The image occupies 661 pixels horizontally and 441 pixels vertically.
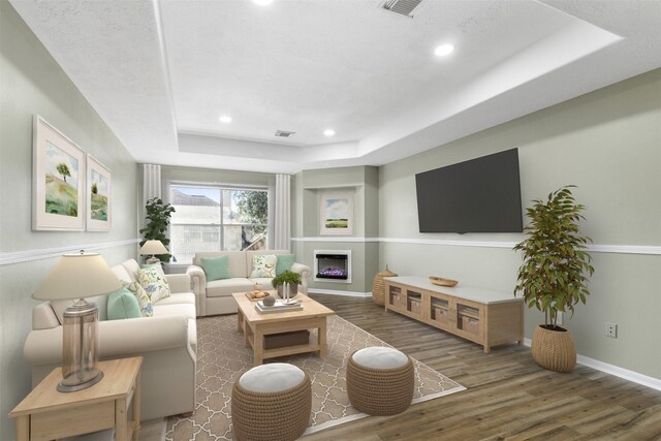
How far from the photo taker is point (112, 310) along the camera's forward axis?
2.25 m

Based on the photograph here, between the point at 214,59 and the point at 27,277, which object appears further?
the point at 214,59

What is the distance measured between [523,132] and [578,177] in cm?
81

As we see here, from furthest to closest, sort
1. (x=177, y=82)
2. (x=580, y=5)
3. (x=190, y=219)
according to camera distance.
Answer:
(x=190, y=219)
(x=177, y=82)
(x=580, y=5)

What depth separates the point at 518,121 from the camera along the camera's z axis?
367 cm

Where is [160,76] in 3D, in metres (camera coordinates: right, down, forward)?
(-1.36, -1.15, 2.60)

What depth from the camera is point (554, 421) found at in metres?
2.11

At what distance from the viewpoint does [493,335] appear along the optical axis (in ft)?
10.9

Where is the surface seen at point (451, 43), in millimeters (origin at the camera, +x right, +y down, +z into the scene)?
(1025, -1491, 2746)

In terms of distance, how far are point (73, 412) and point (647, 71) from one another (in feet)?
14.5

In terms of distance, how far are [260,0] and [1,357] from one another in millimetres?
2547

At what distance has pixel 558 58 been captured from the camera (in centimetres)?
257

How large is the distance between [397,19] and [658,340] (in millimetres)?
3206

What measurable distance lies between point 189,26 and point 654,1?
3.01 meters

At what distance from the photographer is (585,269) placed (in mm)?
3010

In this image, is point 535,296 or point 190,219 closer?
point 535,296

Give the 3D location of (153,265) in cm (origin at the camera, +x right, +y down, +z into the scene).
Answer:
(-220, 56, 404)

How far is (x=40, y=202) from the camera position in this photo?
2.03 m

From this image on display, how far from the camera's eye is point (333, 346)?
347 cm

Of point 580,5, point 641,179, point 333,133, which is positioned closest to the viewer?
point 580,5

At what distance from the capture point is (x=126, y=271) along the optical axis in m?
3.44

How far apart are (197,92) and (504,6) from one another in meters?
3.06

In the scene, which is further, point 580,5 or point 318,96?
point 318,96
